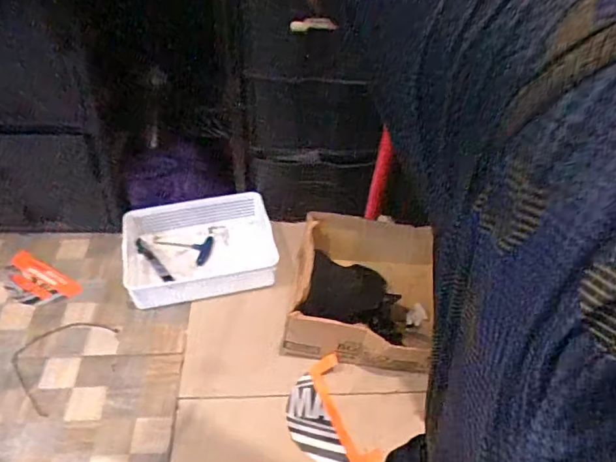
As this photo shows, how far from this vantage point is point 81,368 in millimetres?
986

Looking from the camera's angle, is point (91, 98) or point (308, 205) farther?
point (308, 205)

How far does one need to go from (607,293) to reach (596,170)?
0.045 m

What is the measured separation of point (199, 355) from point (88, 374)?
214mm

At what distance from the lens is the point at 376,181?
1034 millimetres

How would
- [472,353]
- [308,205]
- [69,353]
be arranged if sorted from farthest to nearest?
[308,205], [69,353], [472,353]

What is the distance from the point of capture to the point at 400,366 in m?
0.971

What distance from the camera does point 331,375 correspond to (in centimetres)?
98.8

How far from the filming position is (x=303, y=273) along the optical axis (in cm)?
110.1

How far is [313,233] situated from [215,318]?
0.940 feet

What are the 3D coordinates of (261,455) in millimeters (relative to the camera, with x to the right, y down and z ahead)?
(-81, 397, 883)

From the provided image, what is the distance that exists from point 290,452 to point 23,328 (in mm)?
613

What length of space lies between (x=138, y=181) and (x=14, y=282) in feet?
1.147

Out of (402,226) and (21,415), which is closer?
(21,415)

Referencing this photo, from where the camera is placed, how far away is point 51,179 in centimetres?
115.0

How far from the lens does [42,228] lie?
1220 millimetres

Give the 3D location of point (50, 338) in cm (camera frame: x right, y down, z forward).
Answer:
(-52.7, 22.1, 102.3)

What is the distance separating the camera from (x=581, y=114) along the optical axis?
180 millimetres

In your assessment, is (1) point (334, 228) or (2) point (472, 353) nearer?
(2) point (472, 353)

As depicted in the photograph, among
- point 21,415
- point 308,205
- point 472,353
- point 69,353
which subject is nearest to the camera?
point 472,353

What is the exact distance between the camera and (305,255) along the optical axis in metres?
1.096

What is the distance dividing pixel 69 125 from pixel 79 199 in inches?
8.33

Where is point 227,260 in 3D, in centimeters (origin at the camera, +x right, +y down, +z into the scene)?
(-18.4, 6.6, 114.1)
